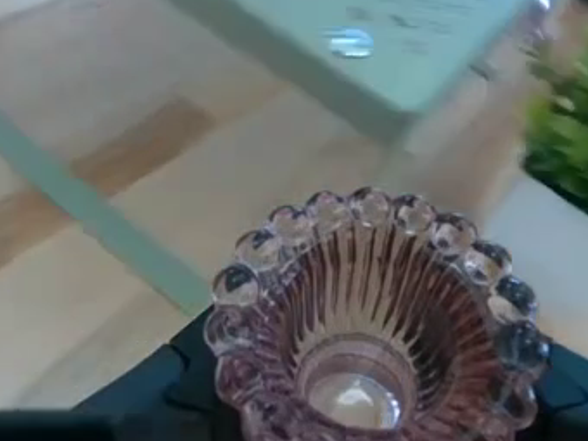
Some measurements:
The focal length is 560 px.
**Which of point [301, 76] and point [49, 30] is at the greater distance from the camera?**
point [49, 30]

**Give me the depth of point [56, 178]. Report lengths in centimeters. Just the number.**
26.0

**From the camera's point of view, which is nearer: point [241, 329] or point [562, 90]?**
point [241, 329]

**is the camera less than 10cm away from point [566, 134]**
No

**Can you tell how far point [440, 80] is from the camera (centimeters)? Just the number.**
14.0

